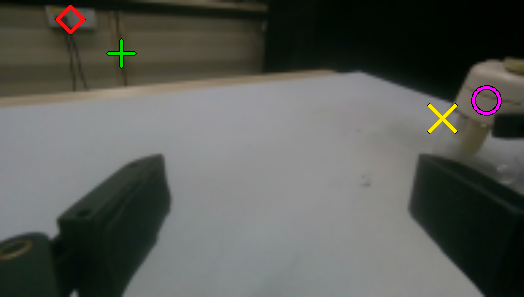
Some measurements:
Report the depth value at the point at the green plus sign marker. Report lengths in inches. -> About 51.3 inches
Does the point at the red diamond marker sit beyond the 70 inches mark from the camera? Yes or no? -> No
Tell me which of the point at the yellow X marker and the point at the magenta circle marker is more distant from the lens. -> The point at the yellow X marker
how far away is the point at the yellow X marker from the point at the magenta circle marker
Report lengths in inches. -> About 9.6 inches
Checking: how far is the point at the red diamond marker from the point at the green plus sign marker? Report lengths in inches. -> About 9.5 inches
